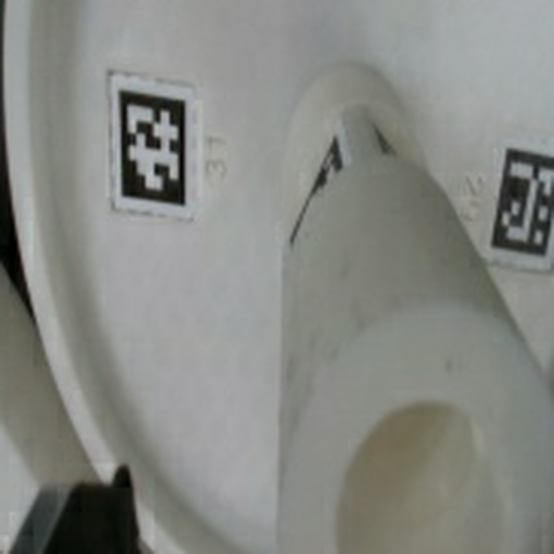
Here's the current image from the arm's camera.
3D distance between point x=134, y=355 and the post at pixel x=416, y=385 (cm) = 12.6
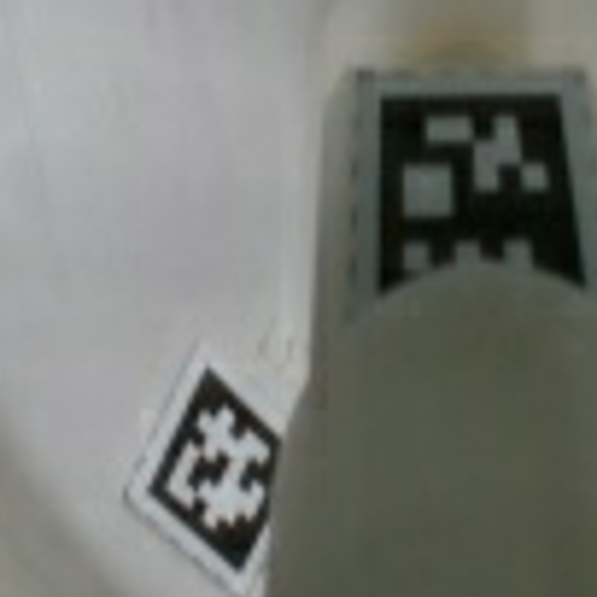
3D distance between point x=67, y=570 and the tagged disc at pixel x=61, y=237 (cm) = 3.7
